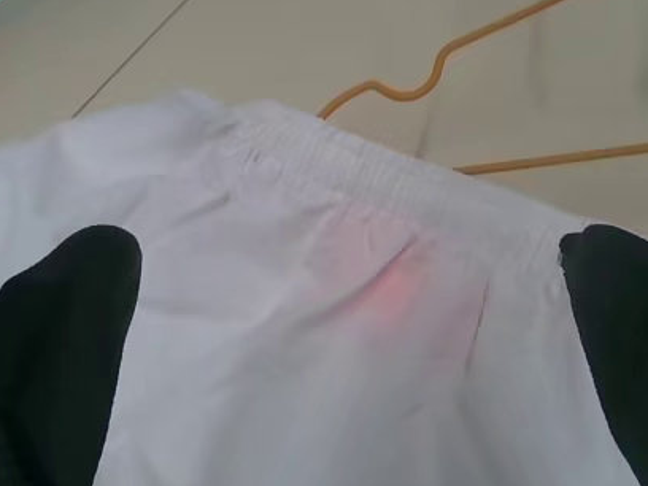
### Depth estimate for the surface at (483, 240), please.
Estimated at 279 mm.

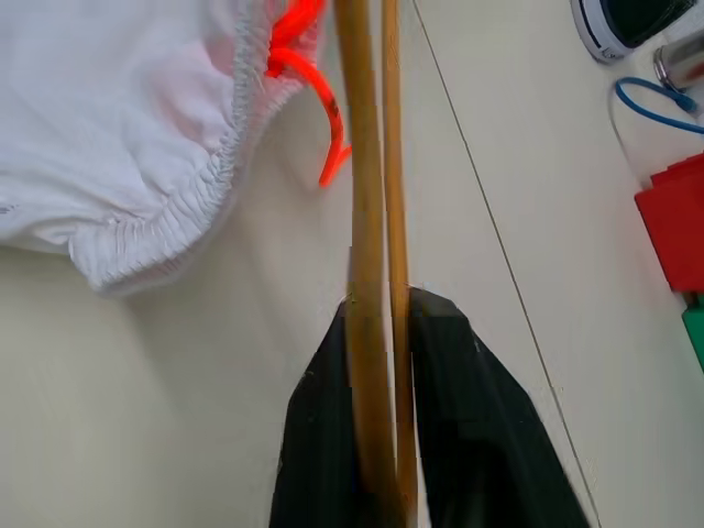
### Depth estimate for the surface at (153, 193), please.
Estimated at 138 mm.

